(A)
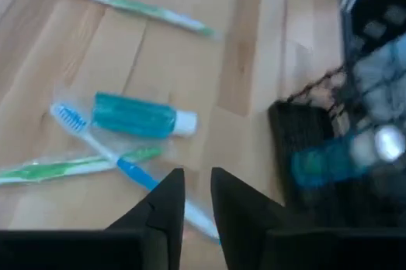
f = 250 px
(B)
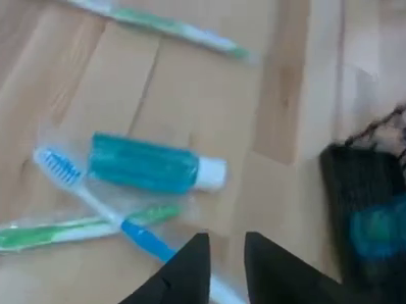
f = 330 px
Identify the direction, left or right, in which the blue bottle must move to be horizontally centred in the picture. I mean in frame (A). Right
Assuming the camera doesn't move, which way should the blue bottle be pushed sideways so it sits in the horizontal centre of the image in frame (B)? Right
